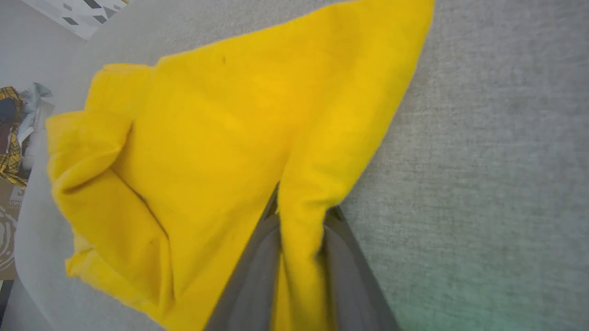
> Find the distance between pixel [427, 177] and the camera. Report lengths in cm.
8.4 cm
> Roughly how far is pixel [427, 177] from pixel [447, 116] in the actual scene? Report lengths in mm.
24 mm
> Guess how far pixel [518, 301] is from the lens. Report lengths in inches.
2.5 in
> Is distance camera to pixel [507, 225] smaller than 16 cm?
Yes
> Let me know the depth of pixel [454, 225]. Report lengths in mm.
77 mm
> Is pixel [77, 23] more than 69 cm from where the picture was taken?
Yes
